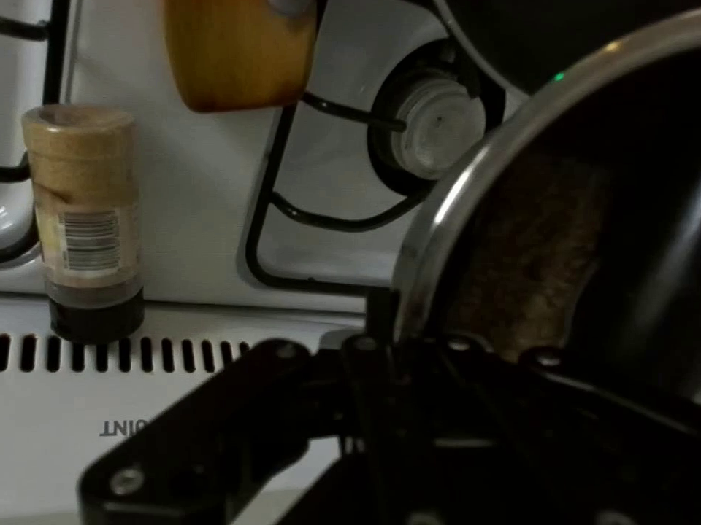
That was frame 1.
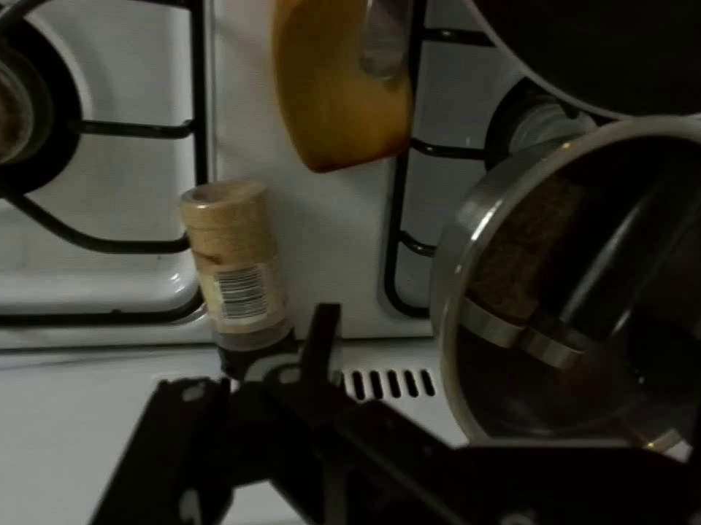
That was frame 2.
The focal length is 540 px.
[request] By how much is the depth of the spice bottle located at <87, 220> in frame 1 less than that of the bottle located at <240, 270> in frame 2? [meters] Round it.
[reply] 0.05 m.
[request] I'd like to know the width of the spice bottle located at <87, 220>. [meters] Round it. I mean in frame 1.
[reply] 0.04 m.
